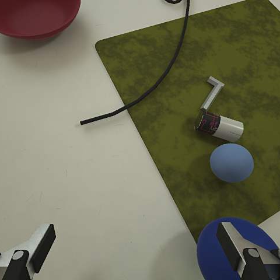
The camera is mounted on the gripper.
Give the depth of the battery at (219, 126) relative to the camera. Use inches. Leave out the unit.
8.2
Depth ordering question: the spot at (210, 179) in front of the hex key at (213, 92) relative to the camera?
yes
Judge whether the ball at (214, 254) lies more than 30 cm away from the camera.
no
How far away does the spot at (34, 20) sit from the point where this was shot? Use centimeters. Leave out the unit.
26.8
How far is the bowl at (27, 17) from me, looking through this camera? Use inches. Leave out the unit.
10.6
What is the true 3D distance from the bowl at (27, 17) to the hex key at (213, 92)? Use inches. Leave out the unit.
11.7
